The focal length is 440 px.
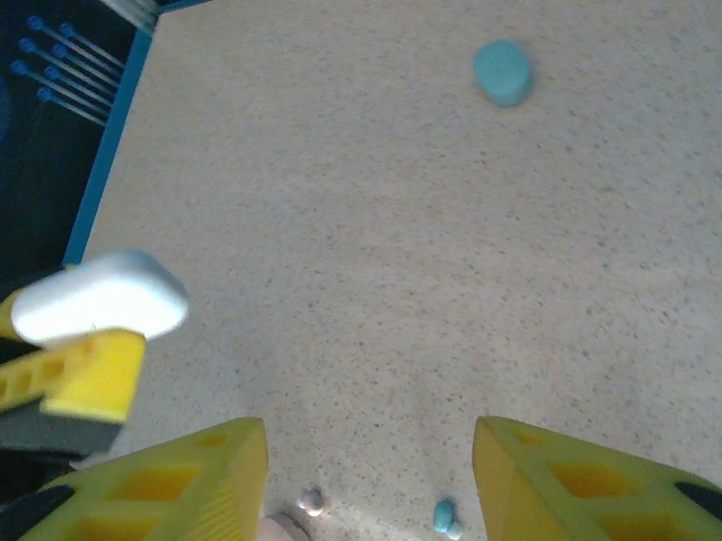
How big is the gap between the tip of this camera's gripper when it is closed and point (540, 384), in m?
0.28

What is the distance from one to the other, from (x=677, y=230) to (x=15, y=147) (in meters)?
0.84

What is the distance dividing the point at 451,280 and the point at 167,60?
1.981ft

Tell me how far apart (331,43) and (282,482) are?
1.606ft

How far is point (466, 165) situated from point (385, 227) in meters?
0.10

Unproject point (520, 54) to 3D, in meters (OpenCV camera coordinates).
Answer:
(0.135, -0.189, 0.375)

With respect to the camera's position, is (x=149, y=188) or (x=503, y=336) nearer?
(x=503, y=336)

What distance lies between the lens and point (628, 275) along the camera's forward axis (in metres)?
0.32

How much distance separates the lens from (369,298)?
1.384 feet

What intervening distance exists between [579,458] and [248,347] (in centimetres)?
44.4

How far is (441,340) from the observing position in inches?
14.90

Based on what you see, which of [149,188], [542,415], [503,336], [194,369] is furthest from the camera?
[149,188]

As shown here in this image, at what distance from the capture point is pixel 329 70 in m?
0.52

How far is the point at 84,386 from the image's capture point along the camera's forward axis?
0.17m

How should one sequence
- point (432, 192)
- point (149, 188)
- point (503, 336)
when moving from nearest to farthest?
point (503, 336) < point (432, 192) < point (149, 188)

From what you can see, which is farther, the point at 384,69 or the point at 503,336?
the point at 384,69

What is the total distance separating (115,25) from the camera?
753 millimetres

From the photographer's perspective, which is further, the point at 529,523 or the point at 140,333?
the point at 140,333

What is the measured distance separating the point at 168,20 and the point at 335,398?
68.3cm

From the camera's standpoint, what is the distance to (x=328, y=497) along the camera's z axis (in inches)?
15.61

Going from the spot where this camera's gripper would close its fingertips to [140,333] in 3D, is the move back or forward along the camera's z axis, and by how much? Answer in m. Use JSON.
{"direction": "forward", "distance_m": 0.084}

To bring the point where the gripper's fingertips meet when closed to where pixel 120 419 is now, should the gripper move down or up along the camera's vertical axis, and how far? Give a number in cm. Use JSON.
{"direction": "down", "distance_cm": 2.6}

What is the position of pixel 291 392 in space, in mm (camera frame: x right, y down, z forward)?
(-71, 118, 441)

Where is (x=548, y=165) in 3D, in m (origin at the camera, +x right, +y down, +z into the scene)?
(0.155, -0.092, 0.367)

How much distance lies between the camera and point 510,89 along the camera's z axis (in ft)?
1.23

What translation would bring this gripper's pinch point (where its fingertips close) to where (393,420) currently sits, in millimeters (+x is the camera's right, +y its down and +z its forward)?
(25, 92, 290)

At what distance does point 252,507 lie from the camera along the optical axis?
0.273 feet
